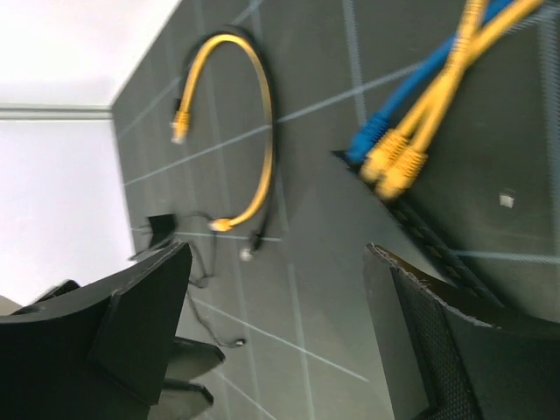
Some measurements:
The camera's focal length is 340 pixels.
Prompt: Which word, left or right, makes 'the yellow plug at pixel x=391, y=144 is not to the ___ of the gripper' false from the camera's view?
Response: Right.

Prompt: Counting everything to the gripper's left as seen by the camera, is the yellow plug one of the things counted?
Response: No.

